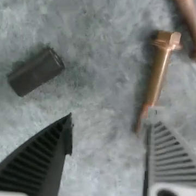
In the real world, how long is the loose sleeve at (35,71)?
~36 mm.

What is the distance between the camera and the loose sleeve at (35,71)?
~156 mm.

